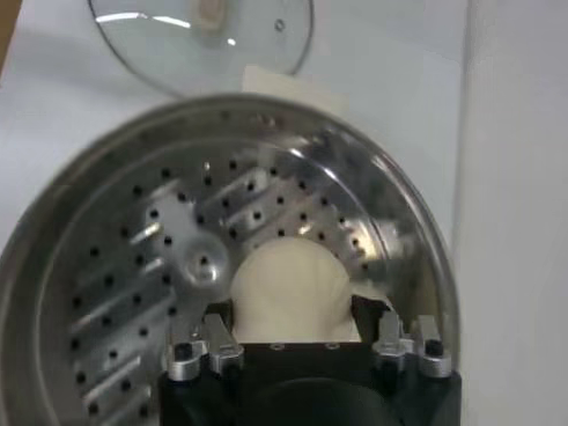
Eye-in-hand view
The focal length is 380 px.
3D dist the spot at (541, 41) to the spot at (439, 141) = 174 millimeters
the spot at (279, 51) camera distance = 515 millimeters
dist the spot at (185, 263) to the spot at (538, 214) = 419 millimeters
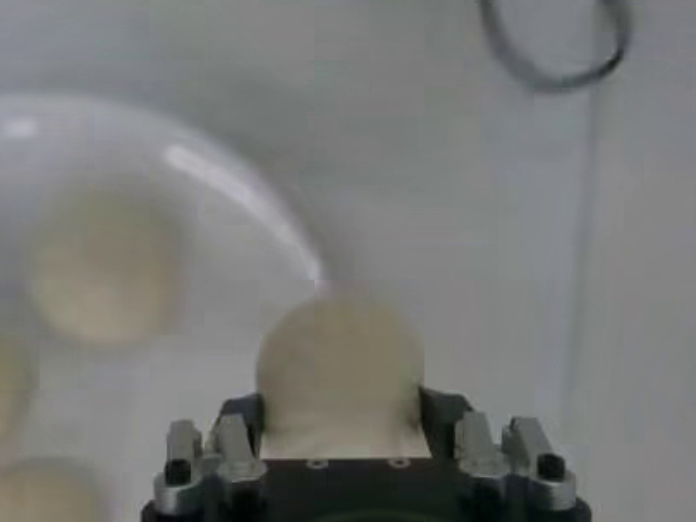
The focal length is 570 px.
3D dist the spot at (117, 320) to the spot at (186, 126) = 127 millimeters
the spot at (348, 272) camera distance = 395 millimeters
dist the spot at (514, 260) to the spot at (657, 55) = 251 millimeters
